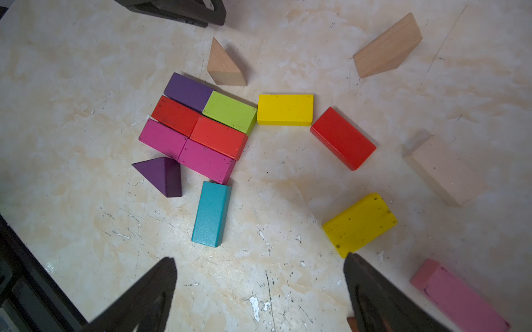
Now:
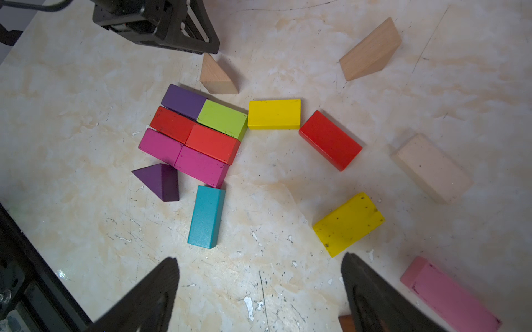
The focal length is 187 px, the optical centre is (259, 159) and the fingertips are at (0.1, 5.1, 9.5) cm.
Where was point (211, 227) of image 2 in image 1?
[217, 225]
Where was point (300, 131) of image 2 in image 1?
[312, 127]
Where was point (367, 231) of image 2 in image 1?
[380, 232]
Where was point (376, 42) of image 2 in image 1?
[395, 38]
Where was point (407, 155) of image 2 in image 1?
[421, 156]
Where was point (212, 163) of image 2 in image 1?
[218, 158]
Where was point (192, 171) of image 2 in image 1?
[196, 165]
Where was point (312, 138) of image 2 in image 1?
[325, 135]
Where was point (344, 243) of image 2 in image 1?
[356, 244]
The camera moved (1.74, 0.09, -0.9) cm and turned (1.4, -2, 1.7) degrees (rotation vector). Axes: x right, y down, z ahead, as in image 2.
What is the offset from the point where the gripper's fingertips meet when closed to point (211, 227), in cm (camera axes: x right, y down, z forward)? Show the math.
Same point in image 1: (217, 225)
Lens distortion: small
With the camera's turn undone = (217, 225) rotated by (-1.4, 2, -1.7) degrees = (226, 231)
Disparity in x = 226 - 211 = 15 px
Pixels from centre = 226 - 259 = -33 px
Depth = (focal length * move right - pixels from centre * move ahead) / disparity = (187 * 1.74 - (-33) * (-0.9)) / 15 = (325.38 - 29.7) / 15 = 295.68 / 15 = 19.7 cm
Right of the camera: about -5.0 cm
Down from the camera: about 6.7 cm
Offset = (right, down, depth) - fingertips = (-5.0, 6.7, 19.7) - (0.1, 5.1, 9.5) = (-5.1, 1.6, 10.2) cm
Is that point where the fingertips would close? no
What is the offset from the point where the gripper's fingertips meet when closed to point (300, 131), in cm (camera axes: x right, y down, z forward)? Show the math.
Same point in image 1: (312, 127)
Lens distortion: small
With the camera's turn undone = (312, 127) rotated by (-1.4, 2, -1.7) degrees = (318, 130)
Disparity in x = 318 - 300 = 18 px
Pixels from centre = 318 - 259 = 59 px
Depth = (focal length * move right - pixels from centre * move ahead) / disparity = (187 * 1.74 - 59 * (-0.9)) / 18 = (325.38 - (-53.1)) / 18 = 378.48 / 18 = 21.0 cm
Right of the camera = (x - centre x) * depth / focal length = (300 - 259) * 21.0 / 187 = 4.6 cm
Down from the camera = (y - centre y) * depth / focal length = (131 - 159) * 21.0 / 187 = -3.1 cm
Offset = (right, down, depth) - fingertips = (4.6, -3.1, 21.0) - (0.1, 5.1, 9.5) = (4.5, -8.2, 11.5) cm
Is that point where the fingertips would close? no
